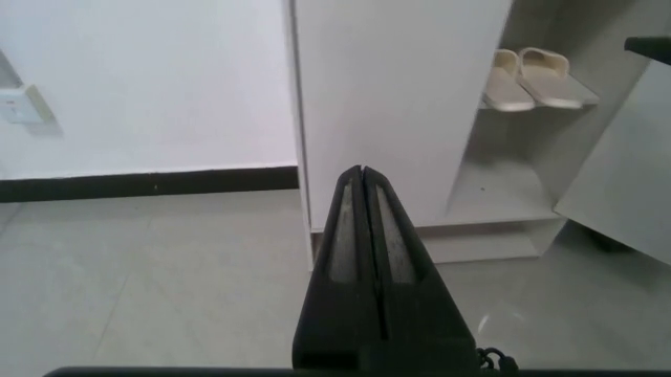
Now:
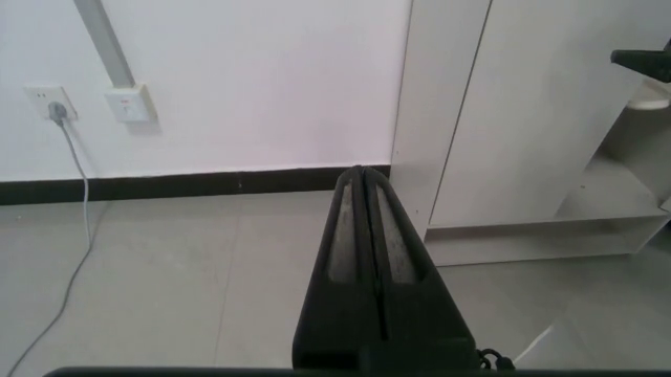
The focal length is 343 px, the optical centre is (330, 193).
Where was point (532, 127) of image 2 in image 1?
[382, 126]
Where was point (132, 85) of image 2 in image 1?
[18, 86]
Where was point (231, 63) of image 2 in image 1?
[117, 64]
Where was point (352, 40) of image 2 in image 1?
[237, 40]
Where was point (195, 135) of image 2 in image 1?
[97, 137]
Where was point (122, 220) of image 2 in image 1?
[30, 221]
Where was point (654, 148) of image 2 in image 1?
[549, 148]
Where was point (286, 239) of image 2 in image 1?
[189, 240]
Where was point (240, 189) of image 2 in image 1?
[152, 190]
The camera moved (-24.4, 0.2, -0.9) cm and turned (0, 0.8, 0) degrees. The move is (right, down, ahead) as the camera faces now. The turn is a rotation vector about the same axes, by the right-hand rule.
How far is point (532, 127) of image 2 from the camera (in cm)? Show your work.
Same point in image 1: (382, 126)
Lens distortion: small
With the camera's turn undone = (382, 126) rotated by (0, -0.8, 0) degrees = (377, 126)
Disparity in x = 377 - 532 = -155 px
Pixels from centre = 377 - 330 = 47 px
Depth = (focal length * move right - pixels from centre * move ahead) / disparity = (343 * (-24.4) - 47 * (-0.9)) / (-155) = (-8369.2 - (-42.3)) / (-155) = -8326.9 / (-155) = 53.7 cm
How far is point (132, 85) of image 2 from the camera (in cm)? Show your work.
Same point in image 1: (18, 86)
Lens distortion: small
With the camera's turn undone = (18, 86) rotated by (0, -0.8, 0) degrees = (9, 85)
Disparity in x = 9 - 132 = -123 px
Pixels from centre = 9 - 330 = -321 px
Depth = (focal length * move right - pixels from centre * move ahead) / disparity = (343 * (-24.4) - (-321) * (-0.9)) / (-123) = (-8369.2 - 288.9) / (-123) = -8658.1 / (-123) = 70.4 cm
